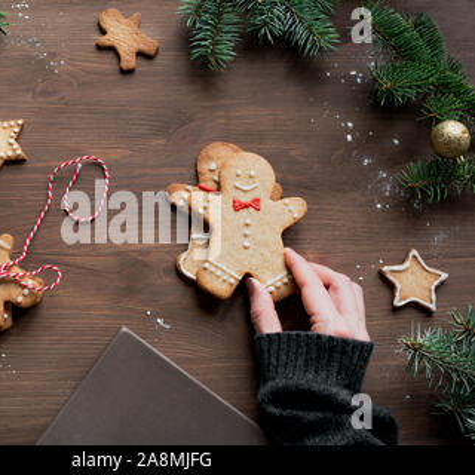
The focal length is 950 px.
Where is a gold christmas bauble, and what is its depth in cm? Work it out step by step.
Pixel: (450, 138)
Opposite edges: (431, 134), (469, 144)
Apparent size = sqrt((469 - 431)**2 + (144 - 134)**2) = 39 px
Real size ~ 3.1 cm
Distance = focal length * real size / apparent size = 950 * 3.1 / 39 = 75.5 cm
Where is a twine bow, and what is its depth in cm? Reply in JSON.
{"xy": [11, 275], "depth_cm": 73.0}
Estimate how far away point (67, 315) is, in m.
0.750
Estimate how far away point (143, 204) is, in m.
0.764
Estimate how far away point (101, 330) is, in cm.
74.8
